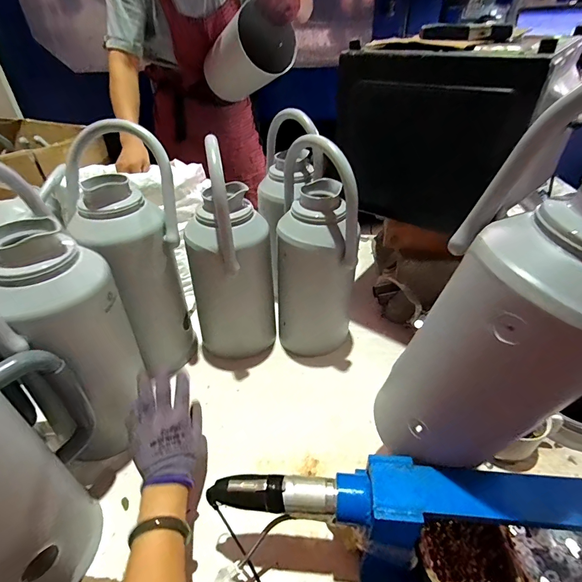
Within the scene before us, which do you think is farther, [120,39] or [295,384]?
[120,39]

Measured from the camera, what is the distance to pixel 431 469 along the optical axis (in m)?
0.40

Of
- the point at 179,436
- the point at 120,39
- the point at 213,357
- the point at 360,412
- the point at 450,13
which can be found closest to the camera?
the point at 179,436

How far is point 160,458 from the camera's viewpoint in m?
0.48

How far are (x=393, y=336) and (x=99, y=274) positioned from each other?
24.72 inches

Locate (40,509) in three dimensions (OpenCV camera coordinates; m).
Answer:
(-0.283, 0.247, 0.396)

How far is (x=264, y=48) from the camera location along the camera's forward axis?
913mm

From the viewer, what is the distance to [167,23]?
99.1cm

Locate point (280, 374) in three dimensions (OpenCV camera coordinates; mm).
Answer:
(-21, 172, 724)

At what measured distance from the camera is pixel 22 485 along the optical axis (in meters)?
0.36

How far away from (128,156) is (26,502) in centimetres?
79.0

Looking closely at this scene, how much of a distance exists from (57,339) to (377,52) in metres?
0.66

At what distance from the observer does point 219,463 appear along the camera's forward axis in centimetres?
57.9

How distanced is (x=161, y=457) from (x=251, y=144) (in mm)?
1185

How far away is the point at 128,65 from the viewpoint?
3.148ft

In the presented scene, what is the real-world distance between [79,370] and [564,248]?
60.8 centimetres

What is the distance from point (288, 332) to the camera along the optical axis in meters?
0.80

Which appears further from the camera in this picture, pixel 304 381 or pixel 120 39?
pixel 120 39

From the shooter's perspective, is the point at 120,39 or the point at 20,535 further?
the point at 120,39

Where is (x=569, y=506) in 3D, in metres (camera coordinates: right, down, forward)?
(0.291, 0.225, 0.367)

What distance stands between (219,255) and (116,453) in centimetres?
37.3

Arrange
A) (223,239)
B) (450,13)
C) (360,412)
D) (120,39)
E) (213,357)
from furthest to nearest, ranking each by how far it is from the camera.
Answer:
1. (450,13)
2. (120,39)
3. (213,357)
4. (360,412)
5. (223,239)

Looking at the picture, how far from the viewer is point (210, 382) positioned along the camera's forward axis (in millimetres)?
718
